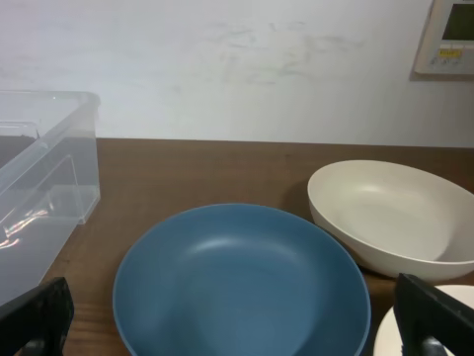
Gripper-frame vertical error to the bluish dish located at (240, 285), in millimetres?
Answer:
157 millimeters down
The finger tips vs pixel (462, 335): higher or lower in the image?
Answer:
higher
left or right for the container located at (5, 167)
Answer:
left
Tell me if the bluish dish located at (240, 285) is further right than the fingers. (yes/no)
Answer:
yes
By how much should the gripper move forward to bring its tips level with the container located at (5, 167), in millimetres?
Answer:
around 142 millimeters
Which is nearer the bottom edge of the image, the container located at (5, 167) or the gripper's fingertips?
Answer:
the gripper's fingertips
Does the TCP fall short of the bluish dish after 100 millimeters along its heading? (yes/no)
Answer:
yes
